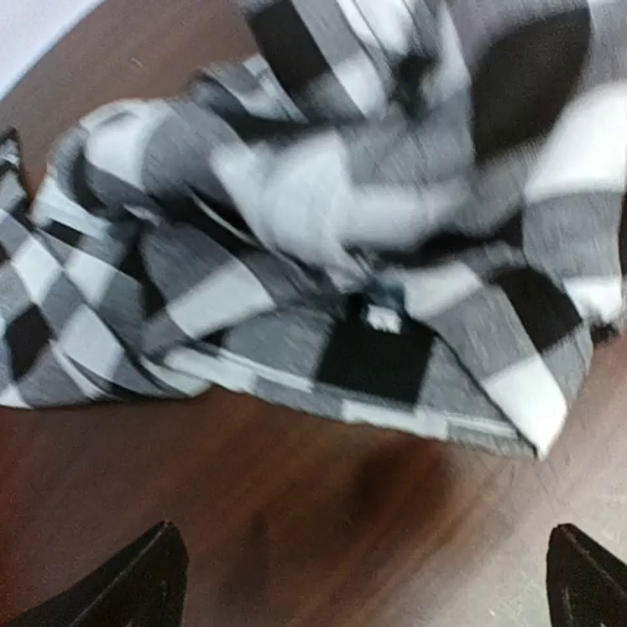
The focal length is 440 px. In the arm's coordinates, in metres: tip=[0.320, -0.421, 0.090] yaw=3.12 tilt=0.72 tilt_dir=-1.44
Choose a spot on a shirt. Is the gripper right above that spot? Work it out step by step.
Shirt: pixel (363, 196)
Where the gripper would land: (388, 514)
Offset right in the image ≈ -0.001 m
Offset up in the image ≈ 0.091 m
Image right, in the arm's axes = (cos(yaw), sin(yaw)) = (cos(3.12), sin(3.12)) = (-1.000, 0.022)
Image up, in the arm's axes = (-sin(yaw), cos(yaw)) = (-0.022, -1.000)
Move = offset right × image right + offset up × image up = -0.001 × (-1.000, 0.022) + 0.091 × (-0.022, -1.000) = (-0.001, -0.091) m
Goal = tip + move = (0.320, -0.421) + (-0.001, -0.091) = (0.319, -0.512) m
Length of the move = √((-0.001)² + (-0.091)²) = 0.091 m
Lined up (within 0.02 m)? 0.091 ≥ 0.02, so no
